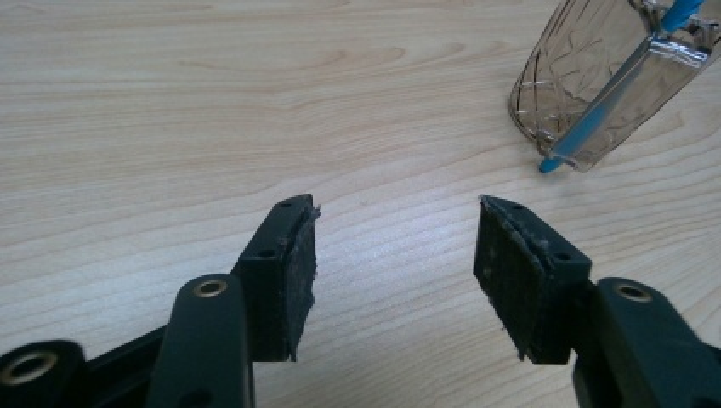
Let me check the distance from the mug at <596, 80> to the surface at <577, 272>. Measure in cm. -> 14.2 centimeters
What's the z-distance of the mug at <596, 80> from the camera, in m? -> 0.171 meters
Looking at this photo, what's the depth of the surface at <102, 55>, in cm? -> 20.0 centimeters
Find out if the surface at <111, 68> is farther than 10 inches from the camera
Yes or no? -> no
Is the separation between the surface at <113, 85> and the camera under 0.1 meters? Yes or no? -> no
